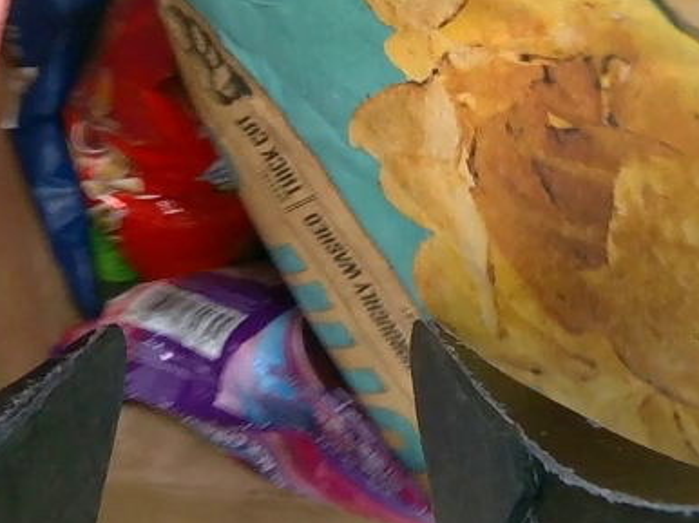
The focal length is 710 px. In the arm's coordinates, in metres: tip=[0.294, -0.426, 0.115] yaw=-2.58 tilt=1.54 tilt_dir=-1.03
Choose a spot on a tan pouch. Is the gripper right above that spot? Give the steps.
Tan pouch: at (533, 142)
Going straight down, the gripper lands at: (269, 335)
Error right in the image: about -0.011 m, ignoring height (the point only appears right of the landing spot because of the viewpoint)
Error up in the image: about -0.001 m
Image right, in the arm's axes = (cos(yaw), sin(yaw)) = (cos(-2.58), sin(-2.58)) = (-0.846, -0.533)
Image up, in the arm's axes = (-sin(yaw), cos(yaw)) = (0.533, -0.846)
Move = error right * image right + error up * image up = -0.011 * (-0.846, -0.533) + (-0.001) * (0.533, -0.846) = (0.009, 0.007) m
Target = tip + move = (0.294, -0.426) + (0.009, 0.007) = (0.303, -0.419) m
Distance to move = sqrt(0.009^2 + 0.007^2) = 0.011 m
Lined up (within 0.02 m)? 0.011 < 0.02, so yes
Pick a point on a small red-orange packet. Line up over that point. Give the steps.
Small red-orange packet: at (143, 160)
Going straight down, the gripper lands at: (269, 335)
Error right in the image: about -0.009 m
Error up in the image: about 0.079 m
Image right, in the arm's axes = (cos(yaw), sin(yaw)) = (cos(-2.58), sin(-2.58)) = (-0.846, -0.533)
Image up, in the arm's axes = (-sin(yaw), cos(yaw)) = (0.533, -0.846)
Move = error right * image right + error up * image up = -0.009 * (-0.846, -0.533) + 0.079 * (0.533, -0.846) = (0.050, -0.062) m
Target = tip + move = (0.294, -0.426) + (0.050, -0.062) = (0.344, -0.488) m
Distance to move = sqrt(0.050^2 + (-0.062)^2) = 0.080 m
Lined up to begin with (within 0.02 m)? 0.080 >= 0.02, so no
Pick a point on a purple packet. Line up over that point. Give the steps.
Purple packet: at (263, 379)
Going straight down, the gripper lands at: (269, 335)
Error right in the image: about 0.037 m
Error up in the image: about 0.018 m, ignoring height (the point only appears below the landing spot because of the viewpoint)
Image right, in the arm's axes = (cos(yaw), sin(yaw)) = (cos(-2.58), sin(-2.58)) = (-0.846, -0.533)
Image up, in the arm's axes = (-sin(yaw), cos(yaw)) = (0.533, -0.846)
Move = error right * image right + error up * image up = 0.037 * (-0.846, -0.533) + 0.018 * (0.533, -0.846) = (-0.022, -0.035) m
Target = tip + move = (0.294, -0.426) + (-0.022, -0.035) = (0.272, -0.461) m
Distance to move = sqrt((-0.022)^2 + (-0.035)^2) = 0.041 m
Lined up to begin with (within 0.02 m)? 0.041 >= 0.02, so no
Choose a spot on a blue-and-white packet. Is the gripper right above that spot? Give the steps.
Blue-and-white packet: at (64, 17)
Going straight down, the gripper lands at: (269, 335)
Error right in the image: about -0.045 m
Error up in the image: about 0.123 m
Image right, in the arm's axes = (cos(yaw), sin(yaw)) = (cos(-2.58), sin(-2.58)) = (-0.846, -0.533)
Image up, in the arm's axes = (-sin(yaw), cos(yaw)) = (0.533, -0.846)
Move = error right * image right + error up * image up = -0.045 * (-0.846, -0.533) + 0.123 * (0.533, -0.846) = (0.104, -0.080) m
Target = tip + move = (0.294, -0.426) + (0.104, -0.080) = (0.398, -0.506) m
Distance to move = sqrt(0.104^2 + (-0.080)^2) = 0.131 m
Lined up (within 0.02 m)? 0.131 >= 0.02, so no
